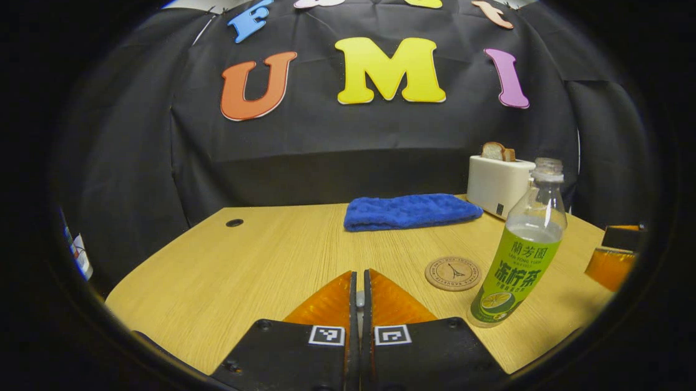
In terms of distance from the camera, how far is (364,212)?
0.442 m

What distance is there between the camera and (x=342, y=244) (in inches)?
14.99

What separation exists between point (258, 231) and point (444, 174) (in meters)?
0.564

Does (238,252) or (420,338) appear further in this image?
(238,252)

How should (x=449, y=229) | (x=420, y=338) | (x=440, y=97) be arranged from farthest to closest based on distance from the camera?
(x=440, y=97) → (x=449, y=229) → (x=420, y=338)

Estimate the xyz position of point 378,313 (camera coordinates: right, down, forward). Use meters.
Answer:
(0.016, 0.076, 0.094)

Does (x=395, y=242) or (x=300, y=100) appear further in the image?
(x=300, y=100)

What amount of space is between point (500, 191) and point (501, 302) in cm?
35.9

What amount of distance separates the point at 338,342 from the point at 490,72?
848mm

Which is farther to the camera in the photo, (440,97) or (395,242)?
(440,97)

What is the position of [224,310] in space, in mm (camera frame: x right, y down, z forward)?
(-174, 180, 192)

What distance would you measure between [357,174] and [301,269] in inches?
14.56

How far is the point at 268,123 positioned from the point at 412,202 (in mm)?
511

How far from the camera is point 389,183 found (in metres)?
0.592

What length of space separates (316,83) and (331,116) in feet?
0.472

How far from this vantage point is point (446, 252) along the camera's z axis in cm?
31.2

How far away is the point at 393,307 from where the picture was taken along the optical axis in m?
0.097

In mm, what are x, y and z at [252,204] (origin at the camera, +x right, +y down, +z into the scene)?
(-331, 35, 635)

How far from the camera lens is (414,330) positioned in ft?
0.221

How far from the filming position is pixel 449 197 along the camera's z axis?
0.479 m

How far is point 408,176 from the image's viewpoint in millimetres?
581

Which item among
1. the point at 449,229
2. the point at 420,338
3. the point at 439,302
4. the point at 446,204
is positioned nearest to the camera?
the point at 420,338

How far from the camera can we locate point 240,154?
584mm
